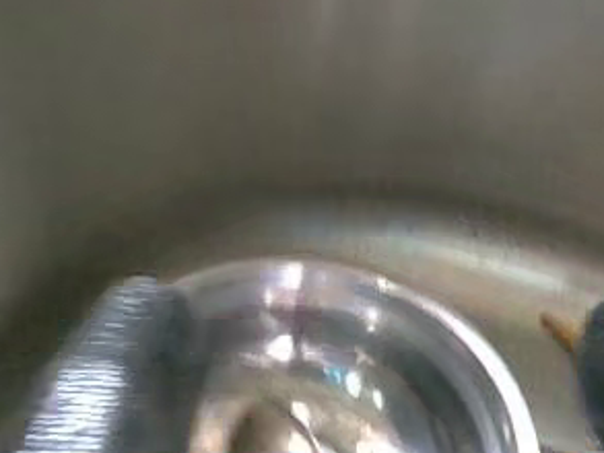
Depth comparison of point x=450, y=431 and point x=415, y=136: the farther is point x=415, y=136.
The real-world distance between point x=223, y=87 and point x=450, y=431 is approximately one hundred forty-seven millimetres.
Going straight from point x=326, y=359 to point x=411, y=44 covers one hundred twenty-two millimetres.
Point x=223, y=87 has a depth from the camera of three hundred three millimetres.
Looking through the camera, point x=277, y=163 is about three hundred thirty-two millimetres away.
The segment joining point x=392, y=388 and point x=277, y=163 has a length of ninety-nine millimetres.
The distance between the camera and point x=411, y=44 comes out to three hundred twelve millimetres.
Point x=326, y=359 is at a depth of three hundred eight millimetres.
